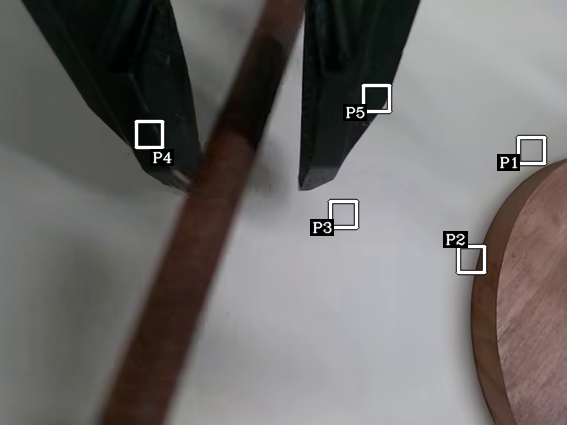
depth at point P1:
0.15 m.
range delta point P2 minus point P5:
0.07 m.
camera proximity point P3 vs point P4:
Point P4.
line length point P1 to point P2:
0.06 m.
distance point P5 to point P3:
0.06 m.
